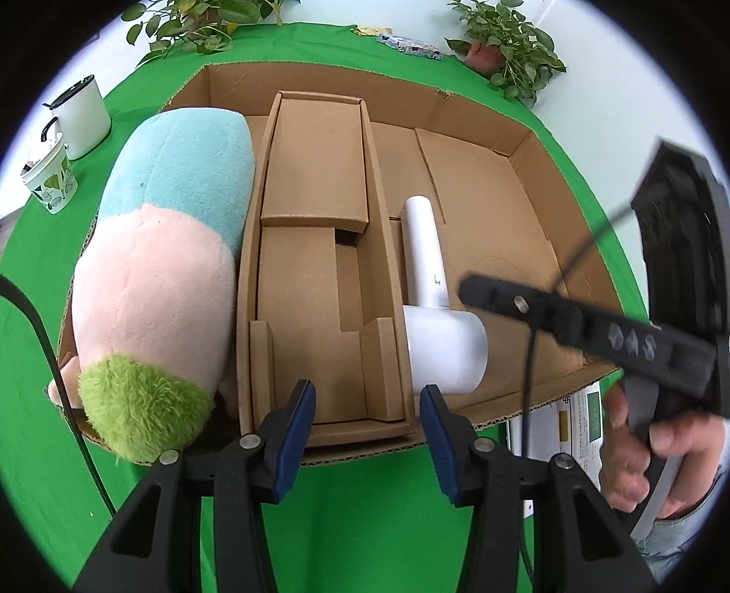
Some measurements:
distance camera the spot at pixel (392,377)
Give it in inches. 5in
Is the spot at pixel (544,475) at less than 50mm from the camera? no
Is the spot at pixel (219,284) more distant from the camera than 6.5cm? yes
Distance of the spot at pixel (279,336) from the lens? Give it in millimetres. 145mm
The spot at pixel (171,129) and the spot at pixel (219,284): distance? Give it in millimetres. 87mm
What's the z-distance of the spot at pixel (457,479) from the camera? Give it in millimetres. 64mm
